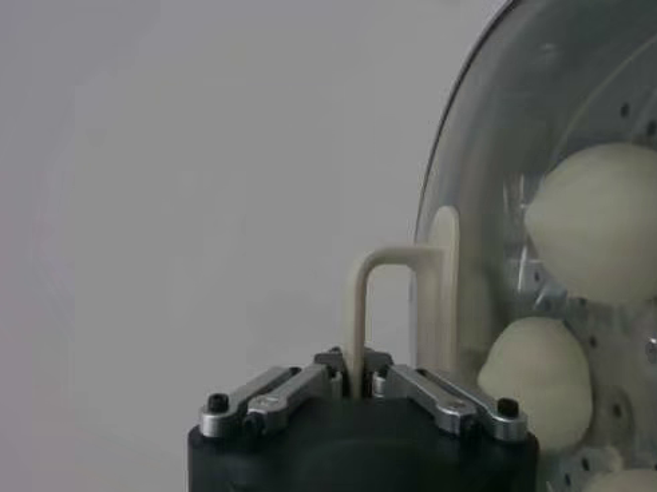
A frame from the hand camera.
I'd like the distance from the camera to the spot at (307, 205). around 50.4 cm
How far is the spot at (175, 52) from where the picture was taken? around 48.1 cm
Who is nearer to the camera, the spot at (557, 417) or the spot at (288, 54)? the spot at (557, 417)
